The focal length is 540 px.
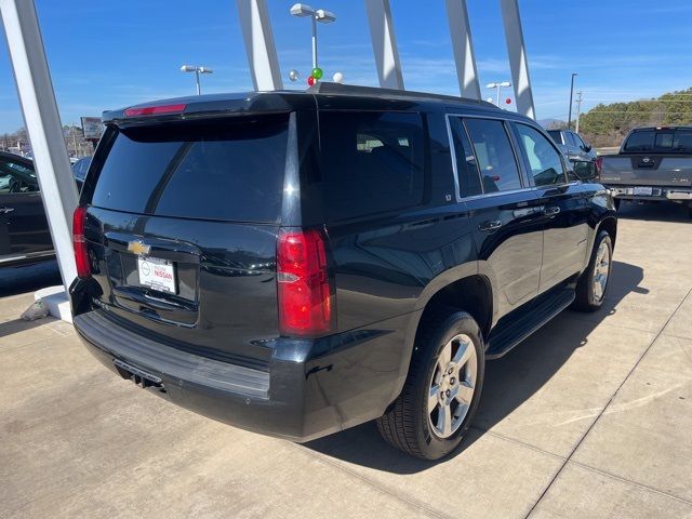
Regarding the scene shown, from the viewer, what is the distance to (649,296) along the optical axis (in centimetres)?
566

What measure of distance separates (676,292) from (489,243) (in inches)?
153

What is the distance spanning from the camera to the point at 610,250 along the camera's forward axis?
5395 millimetres

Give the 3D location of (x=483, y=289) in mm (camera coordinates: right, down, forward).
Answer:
(817, 176, 3182)

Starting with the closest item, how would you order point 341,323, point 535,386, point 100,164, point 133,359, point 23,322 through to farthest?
point 341,323 → point 133,359 → point 100,164 → point 535,386 → point 23,322

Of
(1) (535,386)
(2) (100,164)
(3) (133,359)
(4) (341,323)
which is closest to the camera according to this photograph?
(4) (341,323)

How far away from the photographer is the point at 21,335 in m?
4.83

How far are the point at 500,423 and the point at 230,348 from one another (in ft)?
5.86

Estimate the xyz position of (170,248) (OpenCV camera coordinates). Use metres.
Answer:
(-0.78, -0.05, 2.38)

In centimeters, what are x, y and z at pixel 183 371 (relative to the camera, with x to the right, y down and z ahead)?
(-72, 49, 237)

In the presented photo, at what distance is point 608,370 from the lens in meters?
3.90

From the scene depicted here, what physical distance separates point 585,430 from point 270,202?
230 cm

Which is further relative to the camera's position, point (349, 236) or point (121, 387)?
point (121, 387)

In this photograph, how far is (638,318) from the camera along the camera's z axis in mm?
5008

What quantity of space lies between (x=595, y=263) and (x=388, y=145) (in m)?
3.24

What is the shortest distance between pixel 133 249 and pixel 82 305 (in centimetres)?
83

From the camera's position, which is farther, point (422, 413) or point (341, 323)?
point (422, 413)

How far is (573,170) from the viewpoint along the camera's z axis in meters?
4.77

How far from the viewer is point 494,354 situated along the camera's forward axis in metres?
3.23

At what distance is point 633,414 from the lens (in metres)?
3.28

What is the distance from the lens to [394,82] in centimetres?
970

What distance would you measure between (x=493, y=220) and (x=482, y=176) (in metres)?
0.27
